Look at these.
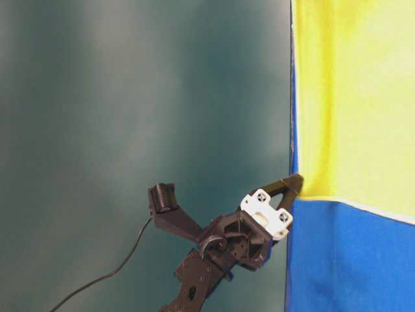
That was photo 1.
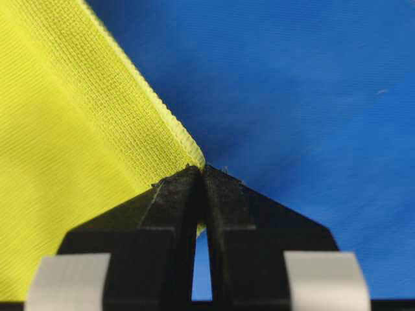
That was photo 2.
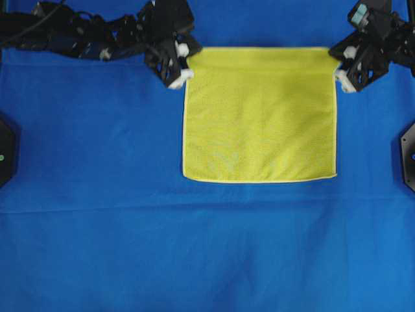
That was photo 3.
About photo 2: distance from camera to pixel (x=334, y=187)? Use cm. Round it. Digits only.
21

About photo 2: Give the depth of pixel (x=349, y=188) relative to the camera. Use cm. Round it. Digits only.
21

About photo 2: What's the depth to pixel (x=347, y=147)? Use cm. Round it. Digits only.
22

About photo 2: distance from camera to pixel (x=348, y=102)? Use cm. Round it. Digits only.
22

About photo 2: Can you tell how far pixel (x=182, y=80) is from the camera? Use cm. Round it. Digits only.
21

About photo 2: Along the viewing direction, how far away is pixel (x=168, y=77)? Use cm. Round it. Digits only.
21

